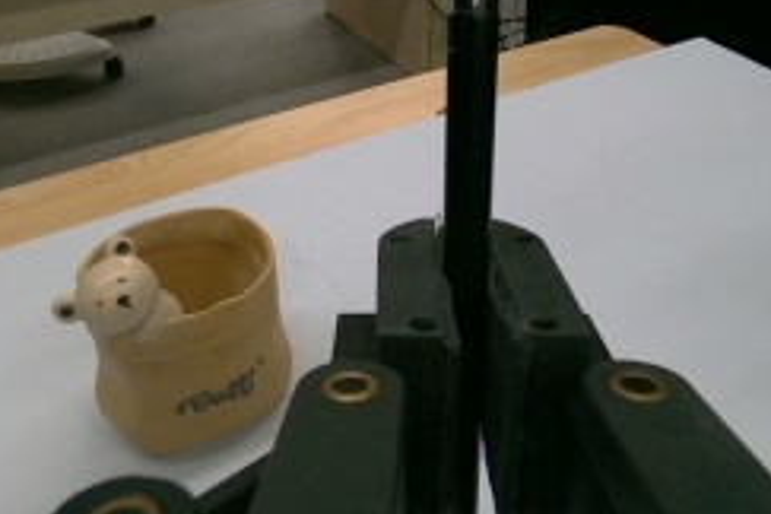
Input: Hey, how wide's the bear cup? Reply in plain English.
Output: A grasp on the bear cup requires a jaw opening of about 7.4 cm.
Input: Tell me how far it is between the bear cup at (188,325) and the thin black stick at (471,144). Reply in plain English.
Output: The bear cup and the thin black stick sit about 18.7 cm from each other.
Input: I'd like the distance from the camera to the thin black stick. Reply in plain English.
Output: The camera depth at the thin black stick is 9.0 cm.
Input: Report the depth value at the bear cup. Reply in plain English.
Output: Measured from the camera, the bear cup is 25.1 cm away.
